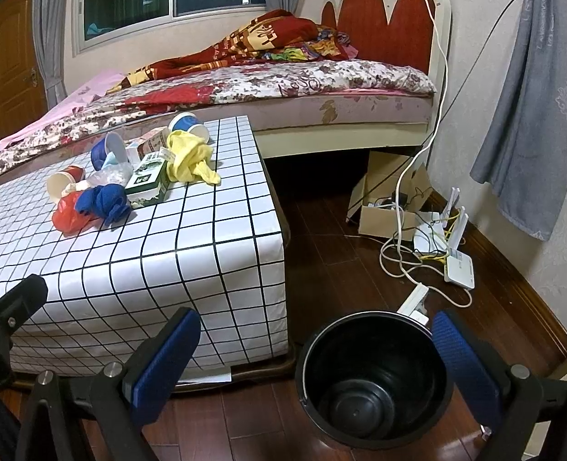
Question: Does the point at (322,199) appear deeper in the image than the point at (262,104)?
Answer: Yes.

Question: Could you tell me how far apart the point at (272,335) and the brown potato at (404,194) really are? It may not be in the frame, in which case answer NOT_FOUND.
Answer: NOT_FOUND

Question: Any black bin in view?
Answer: Yes.

